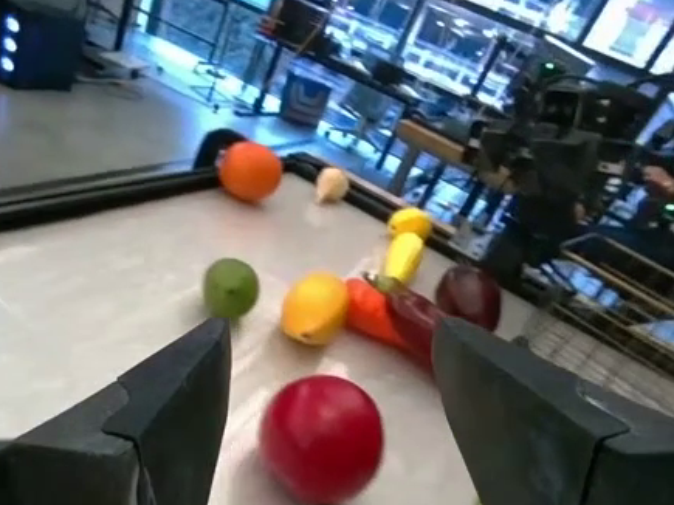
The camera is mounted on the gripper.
* **the spot at (25, 257) camera distance:** 1.2 feet
* **depth at the spot at (200, 22):** 14.5 feet
* **the spot at (200, 22) / the spot at (385, 247) distance:** 14.6 feet
* **the spot at (501, 395) camera depth:** 0.3 feet
* **Distance (the spot at (73, 164), the spot at (25, 257)):** 7.4 feet
* **the spot at (302, 127) z distance from camera:** 14.1 feet
